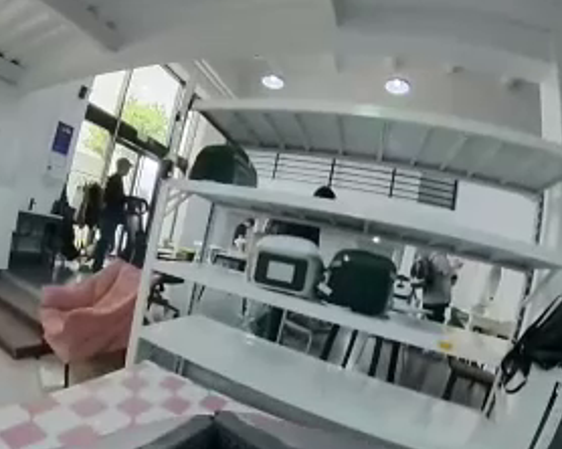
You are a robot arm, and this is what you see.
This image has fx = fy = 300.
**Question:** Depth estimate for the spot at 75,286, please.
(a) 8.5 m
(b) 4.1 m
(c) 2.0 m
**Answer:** (c) 2.0 m

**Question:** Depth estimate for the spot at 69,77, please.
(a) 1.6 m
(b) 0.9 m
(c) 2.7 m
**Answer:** (c) 2.7 m

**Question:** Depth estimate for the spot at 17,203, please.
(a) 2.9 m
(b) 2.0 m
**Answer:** (a) 2.9 m

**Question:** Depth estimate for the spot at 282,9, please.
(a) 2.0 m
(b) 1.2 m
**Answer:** (a) 2.0 m

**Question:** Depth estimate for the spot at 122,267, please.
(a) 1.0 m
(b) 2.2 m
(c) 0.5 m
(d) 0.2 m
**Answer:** (b) 2.2 m

